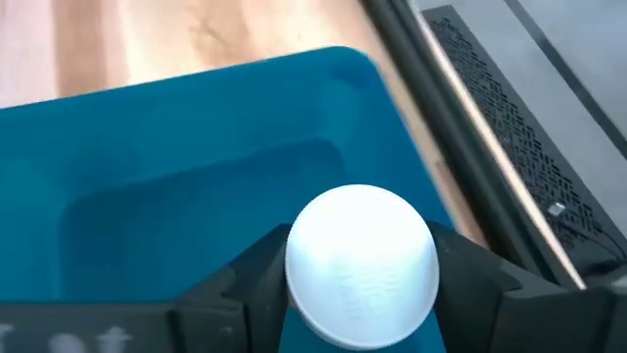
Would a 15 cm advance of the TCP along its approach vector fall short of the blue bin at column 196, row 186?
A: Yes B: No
B
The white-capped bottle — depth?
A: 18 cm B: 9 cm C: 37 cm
B
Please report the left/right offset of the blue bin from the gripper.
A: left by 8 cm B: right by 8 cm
A
